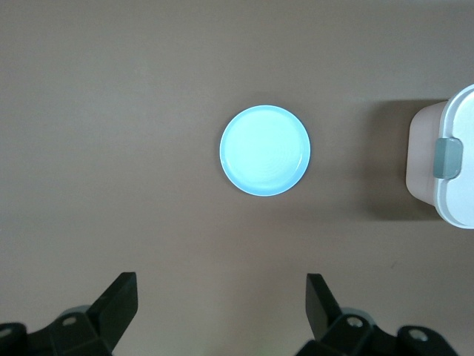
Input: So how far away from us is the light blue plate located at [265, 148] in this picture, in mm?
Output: 603 millimetres
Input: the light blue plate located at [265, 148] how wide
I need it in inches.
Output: 7.3 inches
